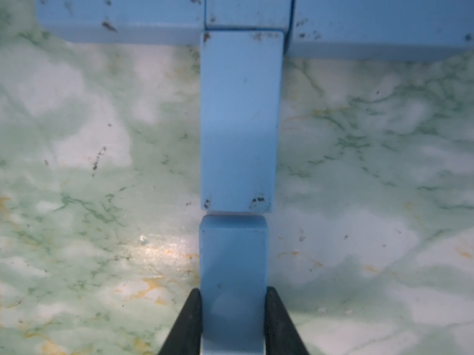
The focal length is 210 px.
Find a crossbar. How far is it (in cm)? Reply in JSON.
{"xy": [121, 19], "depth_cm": 7.5}
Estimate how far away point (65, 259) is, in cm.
10.8
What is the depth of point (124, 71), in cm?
9.1
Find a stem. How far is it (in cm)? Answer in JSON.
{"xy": [238, 119], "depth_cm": 7.5}
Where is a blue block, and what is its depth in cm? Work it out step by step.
Position in the image: (233, 255)
Opposite edges: (200, 288), (266, 288)
Span in pixels = 266 - 200 = 66 px
Physical span ~ 2.6 cm
Distance from the camera = focal length * physical span / span in pixels = 210 * 2.6 / 66 = 8.3 cm
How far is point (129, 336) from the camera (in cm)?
11.5
